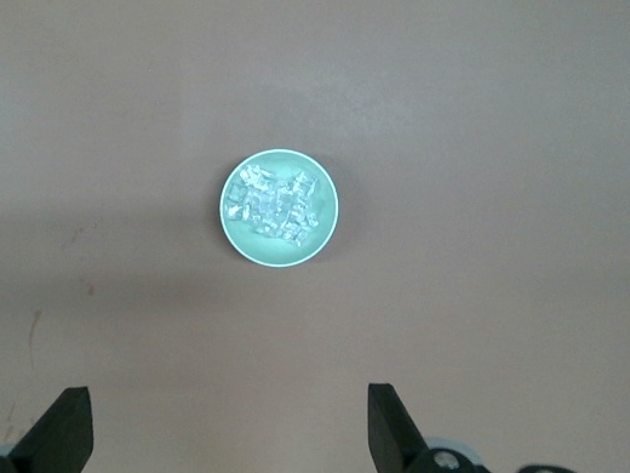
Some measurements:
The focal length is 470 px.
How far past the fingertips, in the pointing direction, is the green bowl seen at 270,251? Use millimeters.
403 millimeters
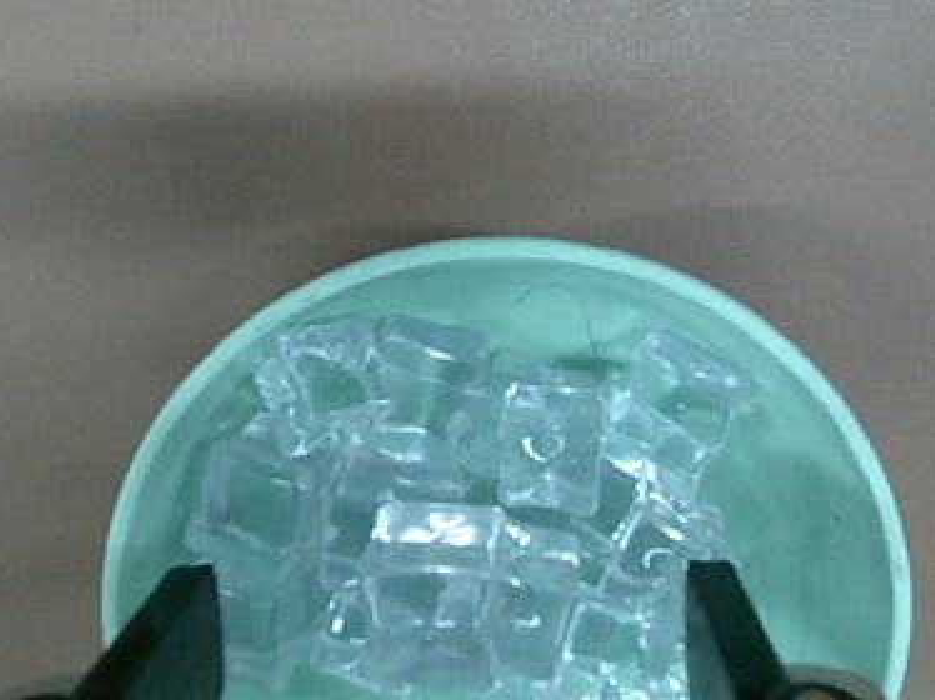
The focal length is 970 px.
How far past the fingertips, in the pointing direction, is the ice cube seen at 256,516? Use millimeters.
23 millimeters
